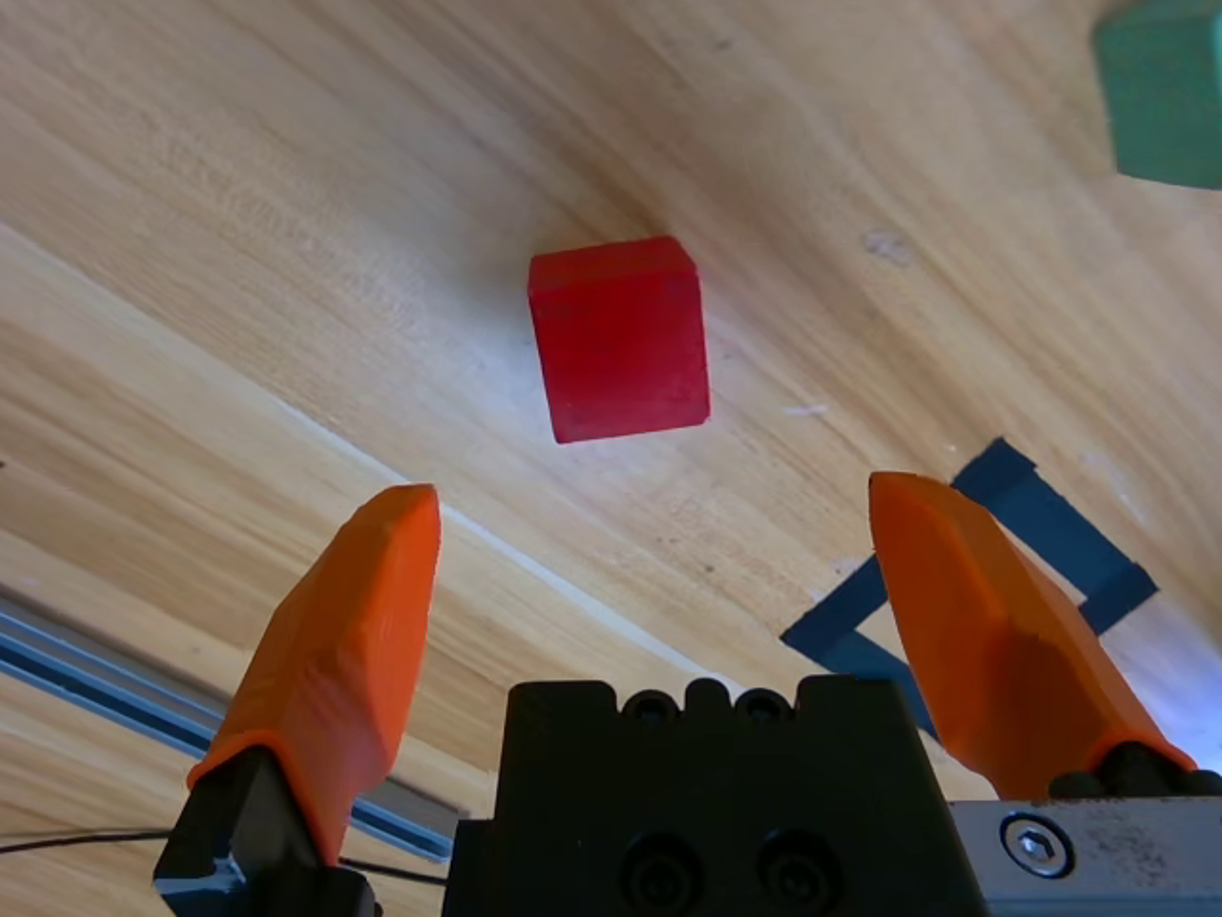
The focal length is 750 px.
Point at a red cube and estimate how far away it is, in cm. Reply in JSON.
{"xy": [617, 316], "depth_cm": 17.5}
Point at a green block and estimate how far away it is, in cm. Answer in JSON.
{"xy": [1159, 46], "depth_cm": 17.4}
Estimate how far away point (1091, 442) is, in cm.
24.8
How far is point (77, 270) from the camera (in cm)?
20.1
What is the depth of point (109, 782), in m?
0.28
